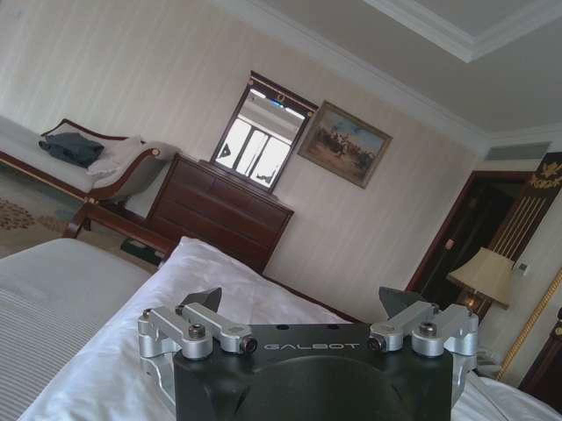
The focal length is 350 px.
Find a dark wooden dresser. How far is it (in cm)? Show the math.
Position in the image: (219, 212)
Edges: (161, 188), (275, 245)
Span in pixels = sqrt((275 - 161)^2 + (245 - 188)^2) = 127 px
True span ≈ 113.5 cm
Distance = focal length * true span / span in pixels = 350 * 113.5 / 127 = 312.8 cm
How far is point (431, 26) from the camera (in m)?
2.490
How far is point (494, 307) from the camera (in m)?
2.556
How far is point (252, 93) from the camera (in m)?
3.390
